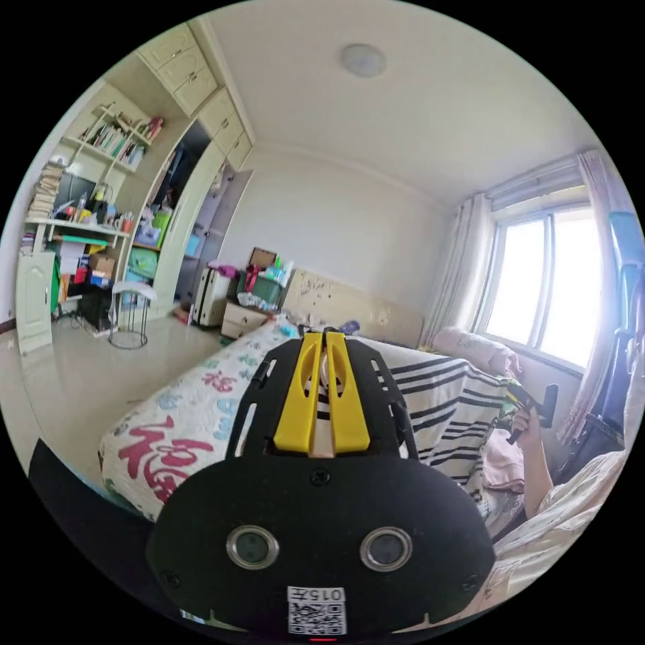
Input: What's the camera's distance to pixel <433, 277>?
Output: The depth is 3.3 m.
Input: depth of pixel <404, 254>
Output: I'd say 3.2 m.
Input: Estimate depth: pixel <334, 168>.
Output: 2.9 m from the camera.
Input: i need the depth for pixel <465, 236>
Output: Somewhere near 2.5 m.
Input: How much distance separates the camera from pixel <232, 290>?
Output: Maybe 2.9 m.
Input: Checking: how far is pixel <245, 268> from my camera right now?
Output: 3.1 m.
